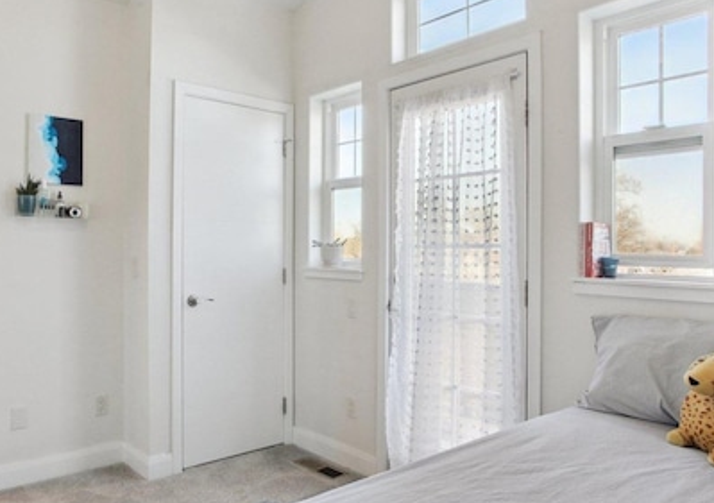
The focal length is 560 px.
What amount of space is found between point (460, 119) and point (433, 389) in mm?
1327

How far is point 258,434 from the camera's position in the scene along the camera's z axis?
11.4 feet

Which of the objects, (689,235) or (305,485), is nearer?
(689,235)

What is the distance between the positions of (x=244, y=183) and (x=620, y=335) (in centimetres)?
223

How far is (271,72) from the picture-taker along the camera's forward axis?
141 inches

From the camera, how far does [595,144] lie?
8.03 feet

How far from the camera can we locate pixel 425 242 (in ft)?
9.51

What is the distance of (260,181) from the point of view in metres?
3.52

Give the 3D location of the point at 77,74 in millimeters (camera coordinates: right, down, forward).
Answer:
(-1588, -1005, 3087)

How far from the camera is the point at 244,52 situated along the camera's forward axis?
345cm

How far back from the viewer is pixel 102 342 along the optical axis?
3166mm

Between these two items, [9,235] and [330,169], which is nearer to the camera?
[9,235]

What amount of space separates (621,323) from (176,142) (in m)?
2.36

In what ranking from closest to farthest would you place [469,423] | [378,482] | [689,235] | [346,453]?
[378,482] < [689,235] < [469,423] < [346,453]

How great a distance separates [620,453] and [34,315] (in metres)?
2.79

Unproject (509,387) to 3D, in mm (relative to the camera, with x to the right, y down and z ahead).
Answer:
(659, 601, 2546)

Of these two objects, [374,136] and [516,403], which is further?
[374,136]

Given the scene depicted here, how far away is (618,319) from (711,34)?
3.54 ft

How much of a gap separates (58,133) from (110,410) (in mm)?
1617

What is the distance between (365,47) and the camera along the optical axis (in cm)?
323

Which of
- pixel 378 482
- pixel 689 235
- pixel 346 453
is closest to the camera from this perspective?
pixel 378 482

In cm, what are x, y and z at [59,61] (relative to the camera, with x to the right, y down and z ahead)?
(-165, -105, 301)

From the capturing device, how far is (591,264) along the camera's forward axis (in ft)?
7.61
